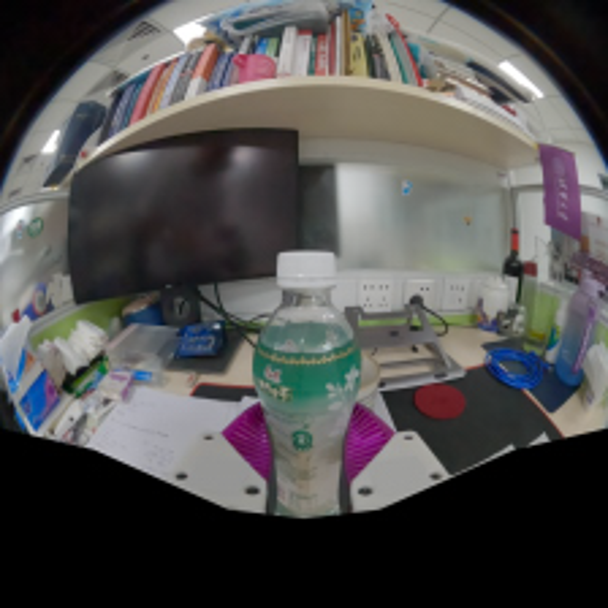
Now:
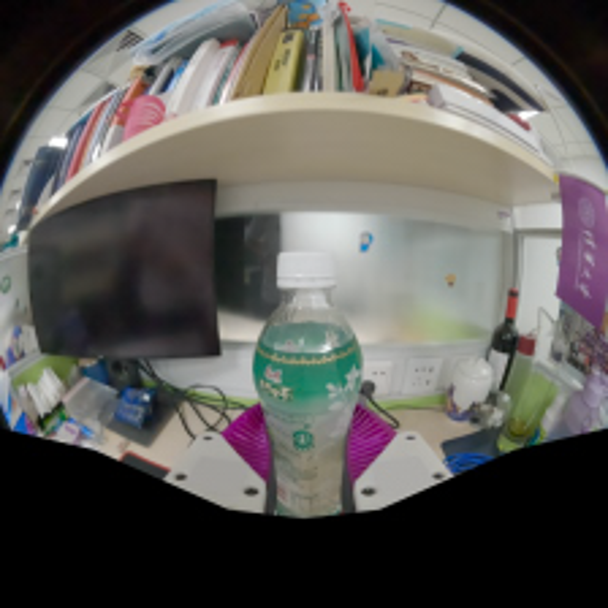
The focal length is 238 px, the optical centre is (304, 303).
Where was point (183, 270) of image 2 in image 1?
[271, 198]
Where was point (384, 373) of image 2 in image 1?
[428, 289]
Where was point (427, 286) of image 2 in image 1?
[452, 224]
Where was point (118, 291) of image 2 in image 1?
[200, 217]
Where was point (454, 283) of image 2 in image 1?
[470, 223]
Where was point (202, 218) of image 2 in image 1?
[289, 158]
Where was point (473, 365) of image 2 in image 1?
[494, 280]
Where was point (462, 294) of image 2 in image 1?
[477, 233]
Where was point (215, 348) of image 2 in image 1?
hidden
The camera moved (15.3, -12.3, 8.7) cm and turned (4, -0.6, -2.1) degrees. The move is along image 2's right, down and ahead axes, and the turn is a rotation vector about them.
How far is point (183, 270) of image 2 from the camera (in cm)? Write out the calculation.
In image 1: (271, 198)
Lens distortion: too large to triangulate
Depth by eye ≈ 36.3 cm
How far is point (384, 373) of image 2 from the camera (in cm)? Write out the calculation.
In image 1: (428, 289)
Lens distortion: too large to triangulate
Depth by eye ≈ 44.0 cm
